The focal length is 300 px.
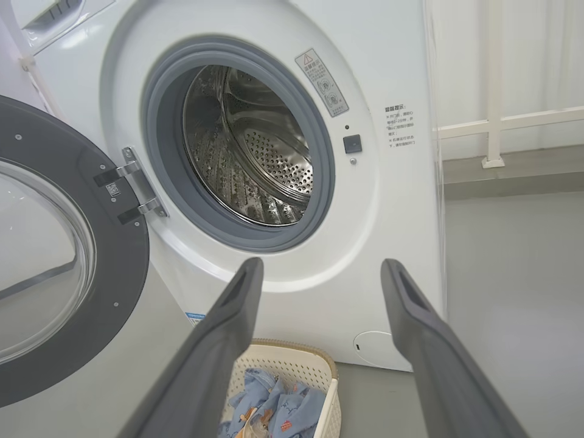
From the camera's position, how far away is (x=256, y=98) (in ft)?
2.19

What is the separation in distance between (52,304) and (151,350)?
1.335 feet

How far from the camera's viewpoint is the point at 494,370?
479 millimetres

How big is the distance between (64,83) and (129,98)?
11.3 centimetres

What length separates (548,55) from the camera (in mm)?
823

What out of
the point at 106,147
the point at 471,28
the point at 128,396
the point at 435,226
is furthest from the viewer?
the point at 471,28

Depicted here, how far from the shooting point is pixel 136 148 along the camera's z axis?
501mm

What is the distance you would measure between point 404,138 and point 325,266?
0.784 ft

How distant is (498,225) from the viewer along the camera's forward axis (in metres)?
0.84

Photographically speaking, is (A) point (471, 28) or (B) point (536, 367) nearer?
(B) point (536, 367)

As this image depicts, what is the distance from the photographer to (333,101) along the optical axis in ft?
1.12

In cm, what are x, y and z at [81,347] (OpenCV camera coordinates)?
(-33.4, 20.4, 48.3)

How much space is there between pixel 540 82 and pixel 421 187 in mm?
922

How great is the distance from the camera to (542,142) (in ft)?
3.29

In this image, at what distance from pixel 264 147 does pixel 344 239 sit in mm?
394

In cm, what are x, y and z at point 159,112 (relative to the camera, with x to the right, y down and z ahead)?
(-19.9, -15.8, 45.4)

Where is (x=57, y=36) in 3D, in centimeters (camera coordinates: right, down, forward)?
(-33.8, -26.3, 43.1)

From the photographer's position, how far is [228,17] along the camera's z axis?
1.109ft

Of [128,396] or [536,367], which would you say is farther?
[128,396]

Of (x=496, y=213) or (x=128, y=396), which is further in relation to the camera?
(x=496, y=213)

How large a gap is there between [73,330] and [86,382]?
0.42 metres

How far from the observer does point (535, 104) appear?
0.90m

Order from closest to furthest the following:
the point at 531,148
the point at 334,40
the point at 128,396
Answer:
the point at 334,40
the point at 128,396
the point at 531,148
